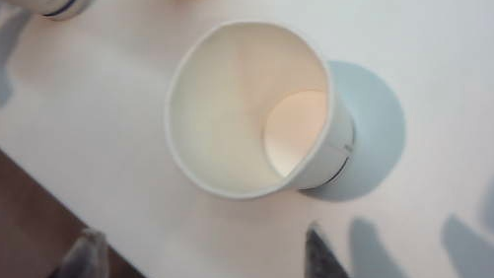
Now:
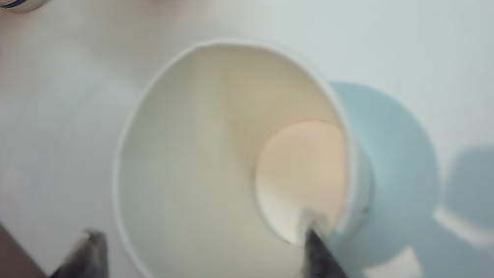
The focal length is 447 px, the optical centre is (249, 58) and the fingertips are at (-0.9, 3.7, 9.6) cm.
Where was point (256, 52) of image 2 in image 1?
[268, 29]
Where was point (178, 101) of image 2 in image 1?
[208, 67]
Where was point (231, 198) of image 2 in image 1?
[245, 146]
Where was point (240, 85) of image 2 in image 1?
[251, 56]
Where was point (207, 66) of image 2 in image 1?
[231, 41]
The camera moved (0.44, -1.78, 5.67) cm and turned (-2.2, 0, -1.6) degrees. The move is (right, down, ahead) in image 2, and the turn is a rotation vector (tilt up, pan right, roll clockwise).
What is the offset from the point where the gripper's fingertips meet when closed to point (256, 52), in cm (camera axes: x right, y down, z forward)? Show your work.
Same point in image 1: (268, 29)
Lens distortion: small
Corrected for the turn = (268, 29) rotated by (2.2, 0, 1.6) degrees = (269, 12)
Shift in y = 12 - 52 = -40 px
Pixels from centre = 12 - 58 = -46 px
Depth = (focal length × move down - pixels from centre × move ahead) / shift = (447 × (-1.78) - (-46) × 5.67) / (-40) = (-795.66 - (-260.82)) / (-40) = -534.84 / (-40) = 13.4 cm
Right of the camera = (x - centre x) × depth / focal length = (256 - 249) × 13.4 / 447 = 0.2 cm
Down from the camera = (y - centre y) × depth / focal length = (52 - 58) × 13.4 / 447 = -0.2 cm
Offset = (right, down, depth) - fingertips = (0.2, -0.2, 13.4) - (-0.9, 3.7, 9.6) = (1.1, -3.9, 3.8) cm
If I closed now, would that point be between the fingertips? no
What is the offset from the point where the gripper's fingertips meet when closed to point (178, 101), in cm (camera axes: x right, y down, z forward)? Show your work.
Same point in image 1: (208, 67)
Lens distortion: small
Corrected for the turn = (208, 67) rotated by (2.2, 0, 1.6) degrees = (208, 49)
Shift in y = 49 - 101 = -52 px
Pixels from centre = 49 - 58 = -9 px
Depth = (focal length × move down - pixels from centre × move ahead) / shift = (447 × (-1.78) - (-9) × 5.67) / (-52) = (-795.66 - (-51.03)) / (-52) = -744.63 / (-52) = 14.3 cm
Right of the camera = (x - centre x) × depth / focal length = (178 - 249) × 14.3 / 447 = -2.3 cm
Down from the camera = (y - centre y) × depth / focal length = (101 - 58) × 14.3 / 447 = 1.4 cm
Offset = (right, down, depth) - fingertips = (-2.3, 1.4, 14.3) - (-0.9, 3.7, 9.6) = (-1.4, -2.3, 4.7) cm
If I closed now, would that point be between the fingertips? no
